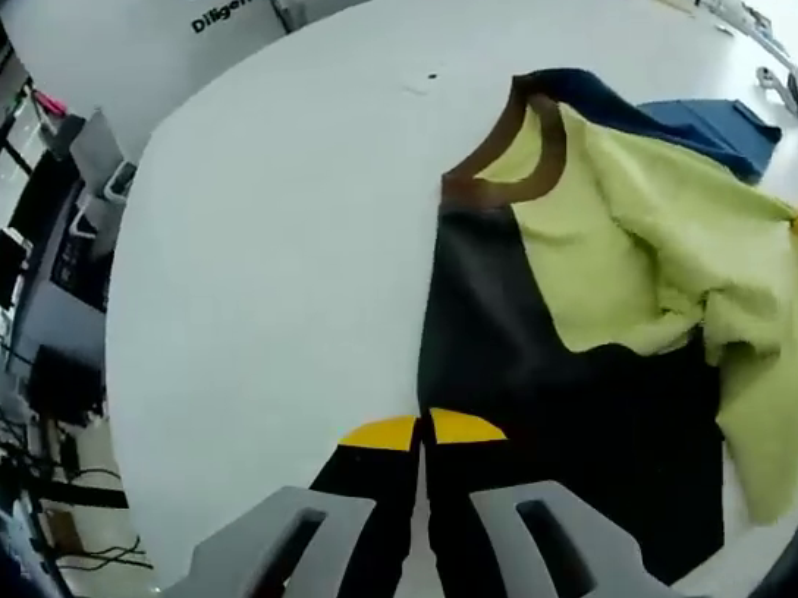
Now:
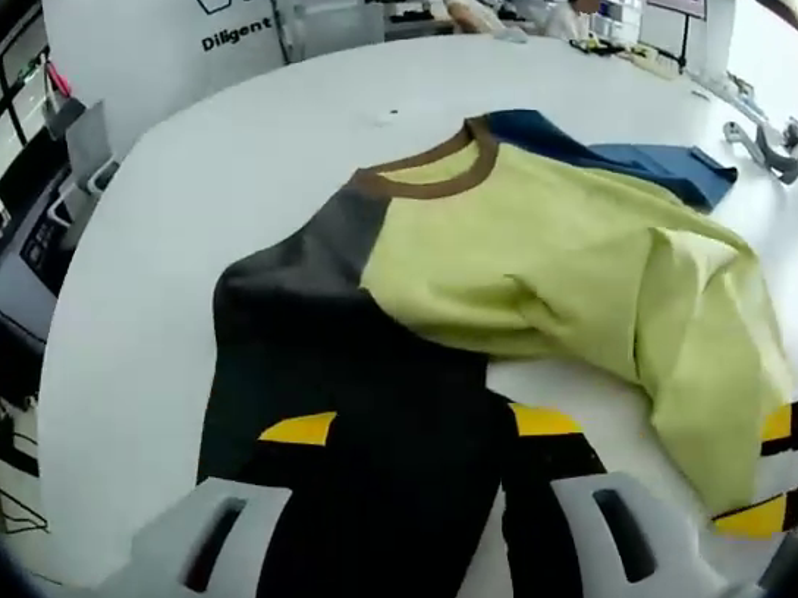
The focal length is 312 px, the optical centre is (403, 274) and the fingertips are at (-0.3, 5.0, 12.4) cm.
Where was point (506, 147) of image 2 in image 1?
[568, 115]
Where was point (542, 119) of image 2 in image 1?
[591, 79]
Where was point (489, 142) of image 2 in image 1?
[547, 108]
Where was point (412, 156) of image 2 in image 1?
[484, 141]
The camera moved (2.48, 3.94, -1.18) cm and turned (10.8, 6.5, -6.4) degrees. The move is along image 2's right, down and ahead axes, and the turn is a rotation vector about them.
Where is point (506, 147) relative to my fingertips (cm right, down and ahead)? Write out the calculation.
In image 1: (568, 115)
Lens distortion: too large to triangulate
Estimated depth: about 24.2 cm
Right of the camera: about 8.9 cm
Down from the camera: about -10.9 cm
Offset = (right, down, depth) - fingertips = (8.9, -10.9, 24.2) - (-0.3, 5.0, 12.4) = (9.2, -15.9, 11.8) cm
Is that point where the fingertips would close? no
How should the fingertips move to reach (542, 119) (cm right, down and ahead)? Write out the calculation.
In image 1: (591, 79)
Lens distortion: too large to triangulate
Estimated depth: about 23.5 cm
Right of the camera: about 12.4 cm
Down from the camera: about -13.9 cm
Offset = (right, down, depth) - fingertips = (12.4, -13.9, 23.5) - (-0.3, 5.0, 12.4) = (12.7, -18.9, 11.1) cm
Is that point where the fingertips would close? no
